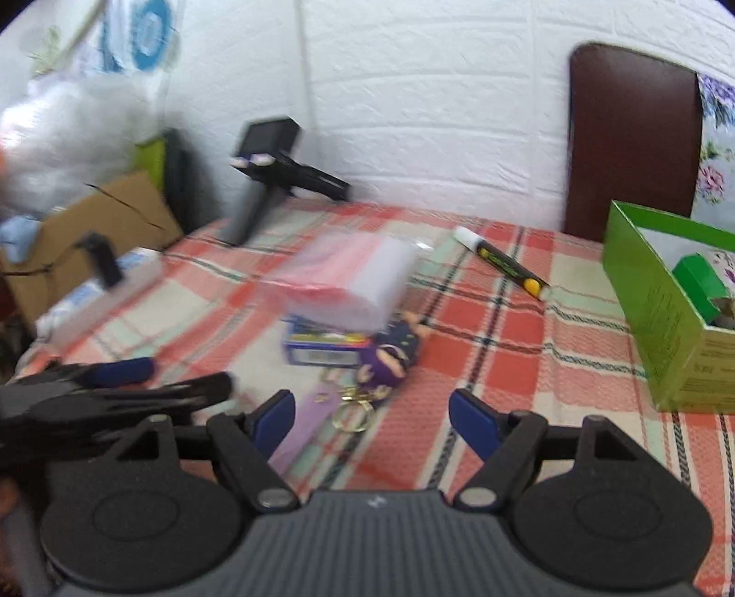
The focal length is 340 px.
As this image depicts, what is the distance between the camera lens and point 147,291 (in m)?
0.33

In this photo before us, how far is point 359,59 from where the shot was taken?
36.8cm

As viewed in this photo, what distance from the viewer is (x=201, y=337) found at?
25.9 centimetres

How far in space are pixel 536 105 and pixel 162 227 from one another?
0.60 m

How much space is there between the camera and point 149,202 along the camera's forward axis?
477 mm

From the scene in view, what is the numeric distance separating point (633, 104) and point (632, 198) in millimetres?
114

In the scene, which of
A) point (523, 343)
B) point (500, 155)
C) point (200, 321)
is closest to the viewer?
point (523, 343)

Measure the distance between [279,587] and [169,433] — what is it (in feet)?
0.18

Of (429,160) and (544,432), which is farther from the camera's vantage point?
(429,160)

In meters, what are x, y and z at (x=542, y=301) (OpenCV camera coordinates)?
(0.135, -0.014, 0.256)

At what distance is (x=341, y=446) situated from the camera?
176 mm

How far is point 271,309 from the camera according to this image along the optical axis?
27.9 centimetres

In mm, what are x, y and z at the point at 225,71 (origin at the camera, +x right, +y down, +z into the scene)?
(-273, -445, 452)

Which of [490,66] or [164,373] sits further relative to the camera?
[490,66]

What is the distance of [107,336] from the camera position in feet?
0.88

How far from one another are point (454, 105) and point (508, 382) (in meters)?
0.35

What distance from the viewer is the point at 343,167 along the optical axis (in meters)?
0.48

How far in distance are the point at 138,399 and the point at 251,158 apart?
35.4 cm

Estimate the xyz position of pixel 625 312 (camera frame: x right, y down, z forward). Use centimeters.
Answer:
(20.9, -0.5, 23.3)

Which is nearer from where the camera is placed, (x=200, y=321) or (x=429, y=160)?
(x=200, y=321)

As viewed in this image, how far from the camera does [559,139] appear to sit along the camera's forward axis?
323 millimetres

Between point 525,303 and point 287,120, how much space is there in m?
0.35

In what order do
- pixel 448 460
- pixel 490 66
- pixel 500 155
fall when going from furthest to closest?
1. pixel 500 155
2. pixel 490 66
3. pixel 448 460
